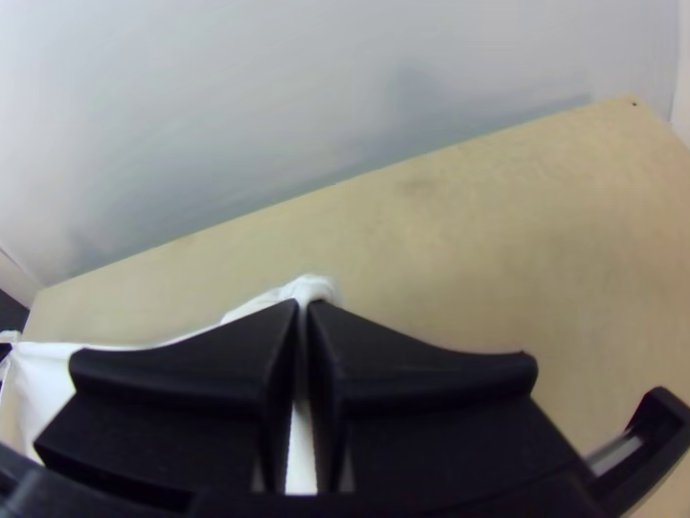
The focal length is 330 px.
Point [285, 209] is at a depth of 0.36 m.
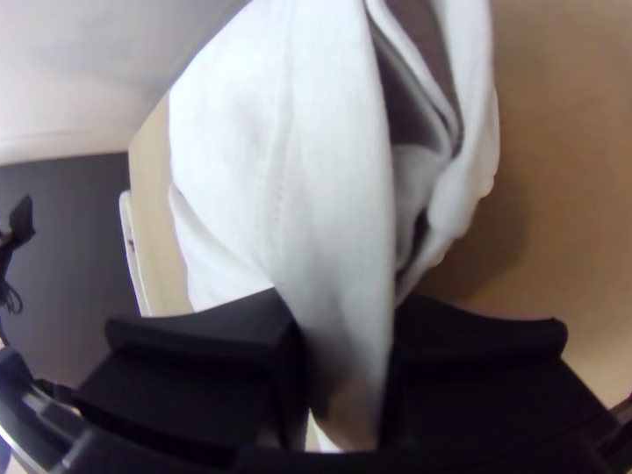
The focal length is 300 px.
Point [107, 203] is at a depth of 1.35 m.
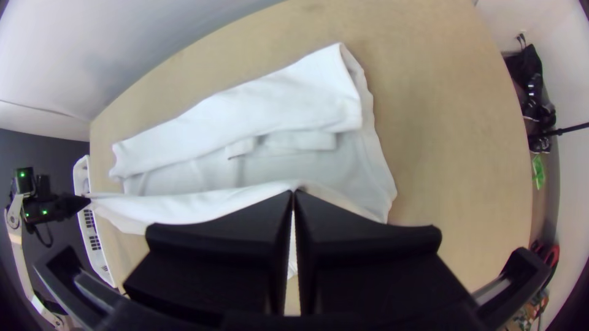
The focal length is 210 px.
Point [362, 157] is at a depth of 0.26 m.
